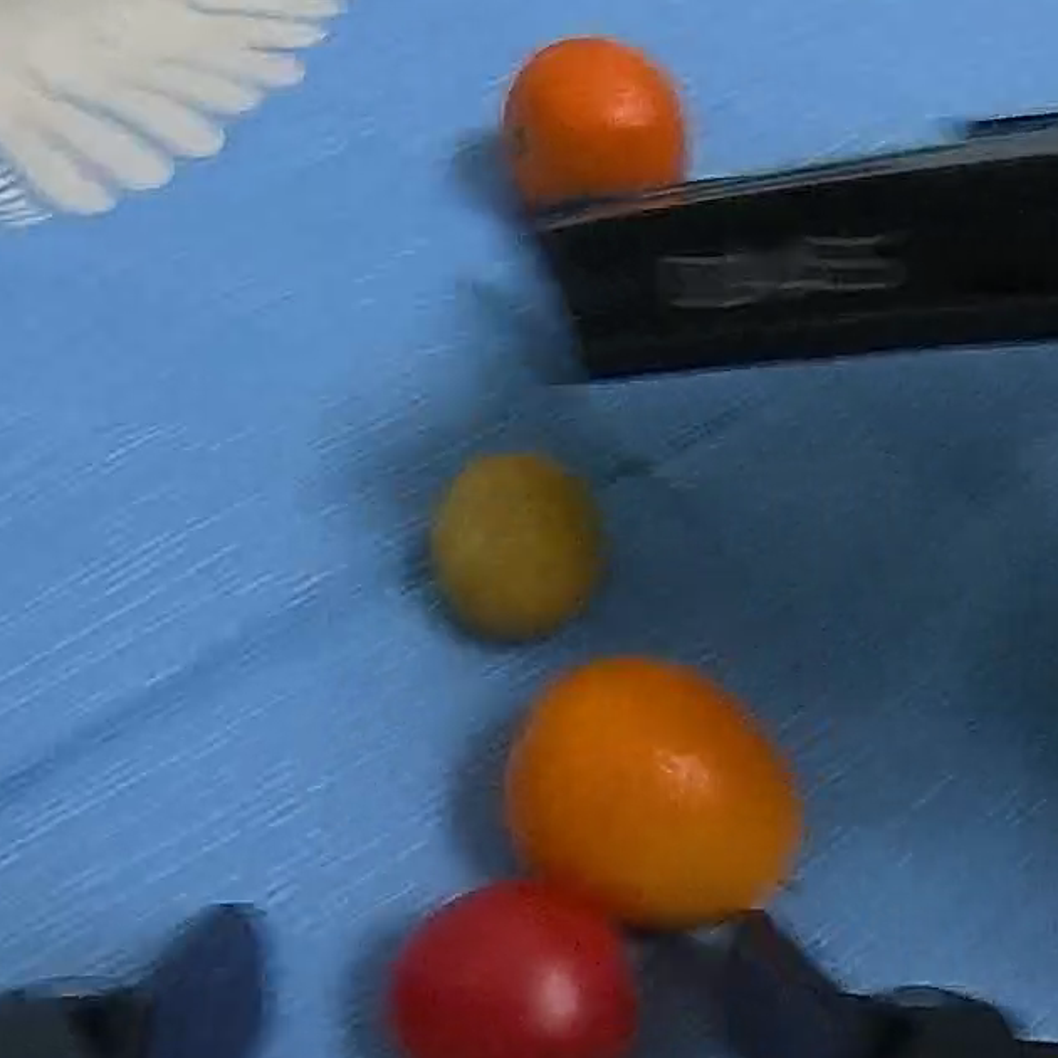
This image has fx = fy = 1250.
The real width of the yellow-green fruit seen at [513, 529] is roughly 2.5 cm.
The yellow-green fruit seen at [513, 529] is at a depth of 17.6 cm.
